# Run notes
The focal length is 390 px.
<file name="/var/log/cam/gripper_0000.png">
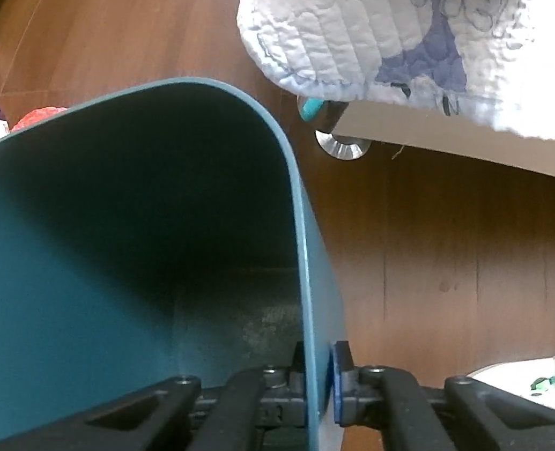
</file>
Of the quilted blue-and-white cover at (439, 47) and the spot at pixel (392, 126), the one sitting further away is the spot at pixel (392, 126).
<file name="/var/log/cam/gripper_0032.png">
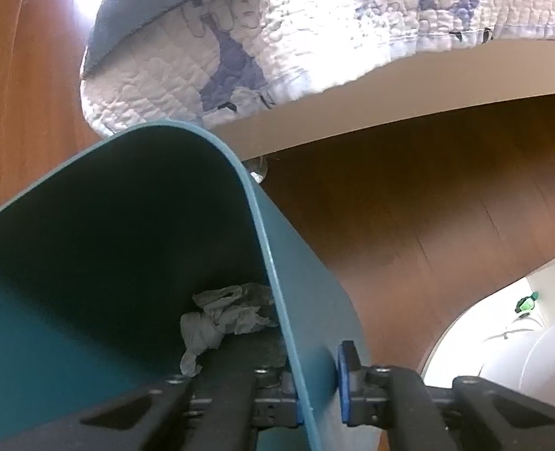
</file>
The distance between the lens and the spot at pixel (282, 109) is 12.0in.
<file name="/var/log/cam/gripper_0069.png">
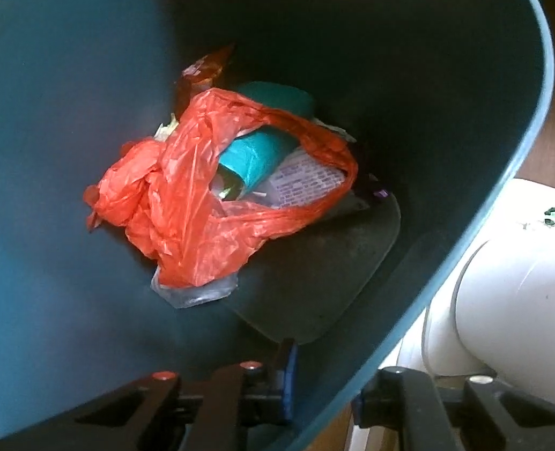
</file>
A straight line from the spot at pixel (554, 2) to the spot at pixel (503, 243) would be 16.1in long.
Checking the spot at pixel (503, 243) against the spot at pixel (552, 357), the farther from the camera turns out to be the spot at pixel (503, 243).
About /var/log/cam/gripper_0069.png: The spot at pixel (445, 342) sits 16.9in from the camera.
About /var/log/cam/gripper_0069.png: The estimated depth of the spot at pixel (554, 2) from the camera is 17.3in.
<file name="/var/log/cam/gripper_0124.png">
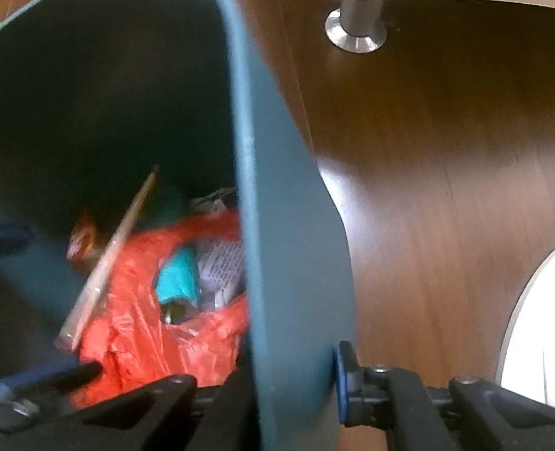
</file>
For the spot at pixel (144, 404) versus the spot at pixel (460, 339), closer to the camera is the spot at pixel (144, 404).
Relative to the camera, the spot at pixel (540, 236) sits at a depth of 16.0in.
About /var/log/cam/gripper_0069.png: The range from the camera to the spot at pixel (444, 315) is 16.7in.
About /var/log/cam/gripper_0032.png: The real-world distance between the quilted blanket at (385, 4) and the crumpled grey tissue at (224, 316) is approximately 9.2in.
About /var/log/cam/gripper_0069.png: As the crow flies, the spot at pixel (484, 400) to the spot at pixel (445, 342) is 15.6in.
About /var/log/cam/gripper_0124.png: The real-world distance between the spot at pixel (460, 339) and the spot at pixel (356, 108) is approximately 10.9in.
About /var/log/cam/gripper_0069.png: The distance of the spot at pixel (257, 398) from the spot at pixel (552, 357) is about 11.8in.
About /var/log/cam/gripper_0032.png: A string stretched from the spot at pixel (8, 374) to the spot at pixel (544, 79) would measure 23.2in.
